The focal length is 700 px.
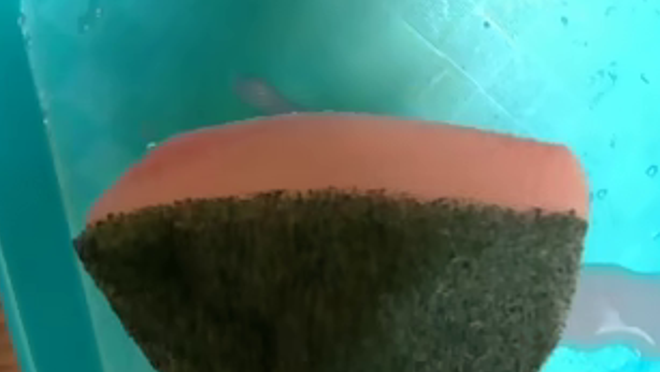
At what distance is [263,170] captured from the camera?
0.286 feet

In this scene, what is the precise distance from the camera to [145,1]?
16.2 cm

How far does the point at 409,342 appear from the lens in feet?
0.266

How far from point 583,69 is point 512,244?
3.71 inches

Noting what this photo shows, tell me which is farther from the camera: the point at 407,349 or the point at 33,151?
the point at 33,151

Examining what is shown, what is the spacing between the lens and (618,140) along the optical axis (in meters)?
0.168

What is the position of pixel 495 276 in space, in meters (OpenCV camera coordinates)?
(0.020, 0.011, 0.085)

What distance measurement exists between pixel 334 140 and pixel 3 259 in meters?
0.106

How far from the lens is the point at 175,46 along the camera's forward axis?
6.48 inches

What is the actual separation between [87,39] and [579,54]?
0.369 ft

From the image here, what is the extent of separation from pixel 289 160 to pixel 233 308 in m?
0.020

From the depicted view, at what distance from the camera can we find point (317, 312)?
0.080 metres

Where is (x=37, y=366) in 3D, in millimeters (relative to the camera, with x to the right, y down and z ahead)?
(-72, 45, 169)

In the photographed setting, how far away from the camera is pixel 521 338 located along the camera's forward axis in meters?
0.088

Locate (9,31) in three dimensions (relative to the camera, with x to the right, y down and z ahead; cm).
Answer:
(-7.1, -3.4, 16.1)

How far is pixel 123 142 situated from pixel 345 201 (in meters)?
0.103

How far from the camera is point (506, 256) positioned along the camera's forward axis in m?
0.085

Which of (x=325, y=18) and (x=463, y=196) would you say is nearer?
(x=463, y=196)

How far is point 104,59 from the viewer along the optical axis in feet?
0.542

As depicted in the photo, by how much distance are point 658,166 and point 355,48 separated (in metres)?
0.079
